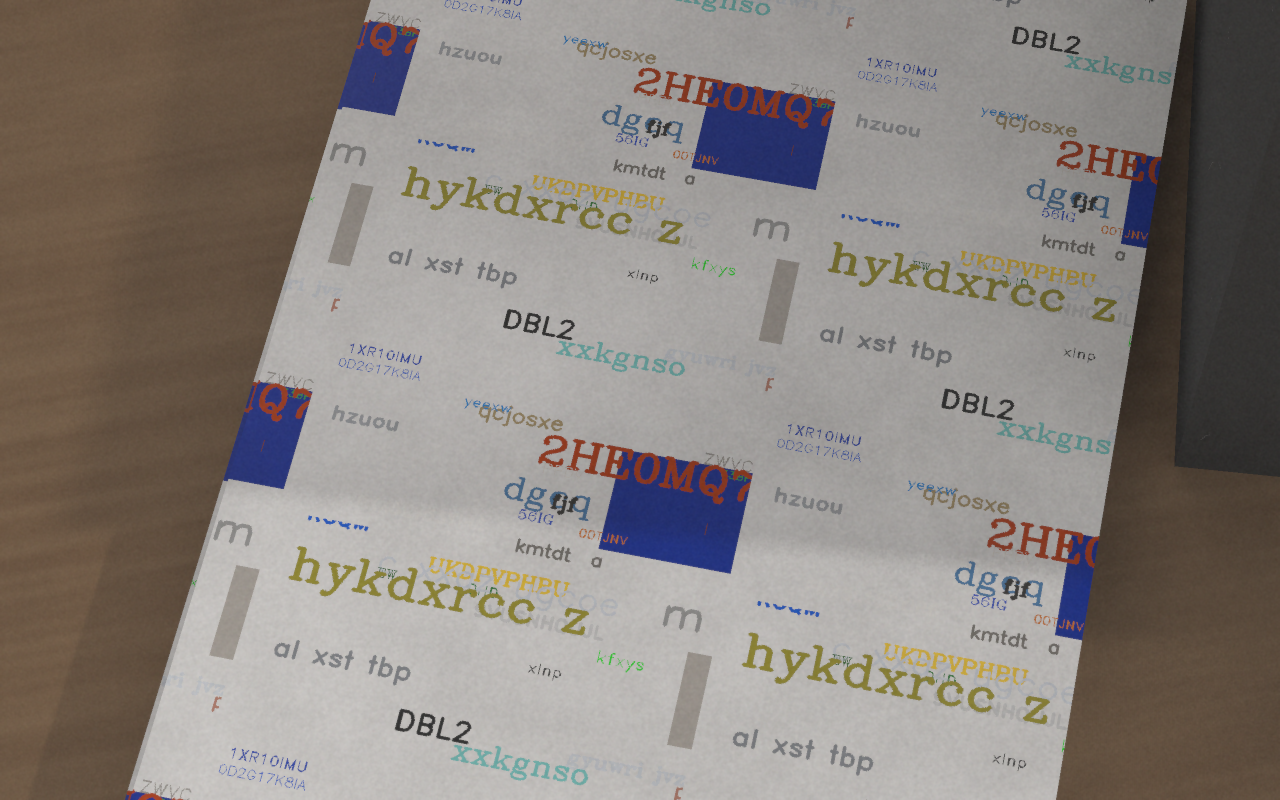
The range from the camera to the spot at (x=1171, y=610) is 52.5cm.
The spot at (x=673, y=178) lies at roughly 54.9cm from the camera.
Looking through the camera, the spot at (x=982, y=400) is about 52.9cm away.
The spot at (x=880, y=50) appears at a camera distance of 56.1cm.
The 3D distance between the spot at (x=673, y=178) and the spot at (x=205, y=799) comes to 13.1cm.
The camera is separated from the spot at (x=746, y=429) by 52.7cm.
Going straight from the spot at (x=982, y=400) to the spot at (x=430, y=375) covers 8.9cm.
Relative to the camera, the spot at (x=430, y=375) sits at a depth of 53.2cm.
